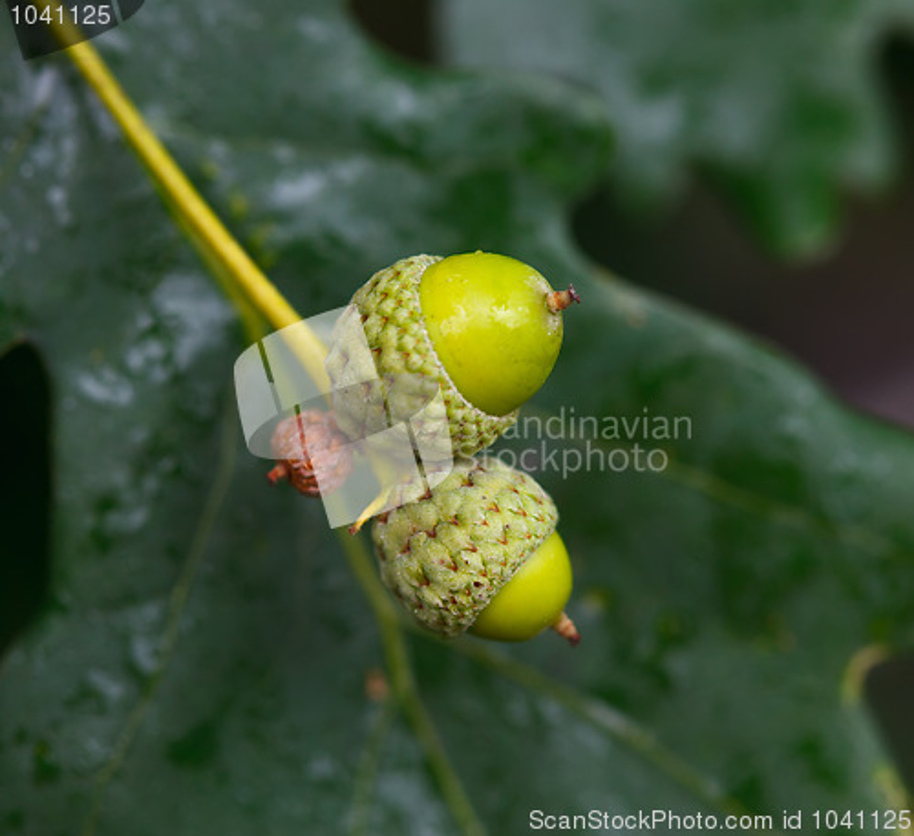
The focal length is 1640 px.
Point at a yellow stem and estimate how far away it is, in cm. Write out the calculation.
Position in the image: (196, 211)
Edge pixels: (72, 46), (328, 386)
Span in pixels = sqrt((328 - 72)^2 + (386 - 46)^2) = 426 px
True span ≈ 3.9 cm
Distance = focal length * true span / span in pixels = 1640 * 3.9 / 426 = 15.0 cm
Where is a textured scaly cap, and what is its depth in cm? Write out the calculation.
Position in the image: (401, 364)
Edge pixels: (359, 289), (457, 456)
Span in pixels = sqrt((457 - 359)^2 + (456 - 289)^2) = 194 px
True span ≈ 1.6 cm
Distance = focal length * true span / span in pixels = 1640 * 1.6 / 194 = 13.5 cm
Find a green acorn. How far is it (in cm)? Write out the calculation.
Position in the image: (446, 344)
Edge pixels: (331, 379), (576, 299)
Span in pixels = sqrt((576 - 331)^2 + (379 - 299)^2) = 258 px
True span ≈ 2.1 cm
Distance = focal length * true span / span in pixels = 1640 * 2.1 / 258 = 13.3 cm
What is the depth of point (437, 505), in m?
0.13
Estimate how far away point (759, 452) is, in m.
0.16
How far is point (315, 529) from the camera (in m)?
0.16
